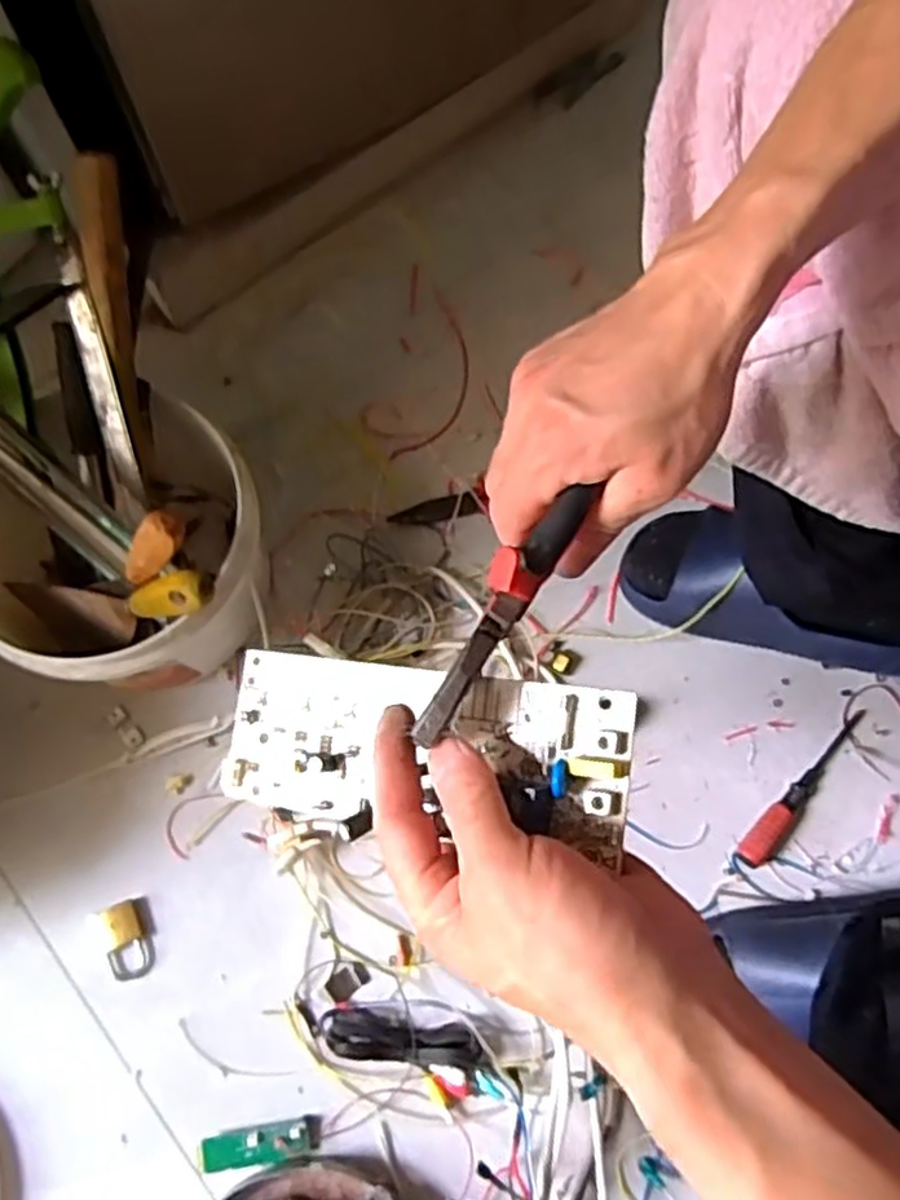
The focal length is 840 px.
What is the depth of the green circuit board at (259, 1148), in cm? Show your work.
Edge pixels: (198, 1156), (320, 1135)
True size parallel to the image plane ≈ 9.3 cm
Size in pixels = sqrt((320 - 198)^2 + (1156 - 1135)^2) = 124 px
Distance = focal length * true size / size in pixels = 840 * 9.3 / 124 = 63.0 cm
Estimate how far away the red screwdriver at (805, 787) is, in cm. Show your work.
Edge pixels: (861, 710), (744, 866)
True size parallel to the image plane ≈ 16.5 cm
Size in pixels = sqrt((861 - 744)^2 + (866 - 710)^2) = 195 px
Distance = focal length * true size / size in pixels = 840 * 16.5 / 195 = 71.1 cm
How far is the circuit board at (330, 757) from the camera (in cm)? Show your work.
Edge pixels: (230, 736), (629, 781)
True size parallel to the image plane ≈ 17.3 cm
Size in pixels = sqrt((629 - 230)^2 + (781 - 736)^2) = 402 px
Distance = focal length * true size / size in pixels = 840 * 17.3 / 402 = 36.1 cm
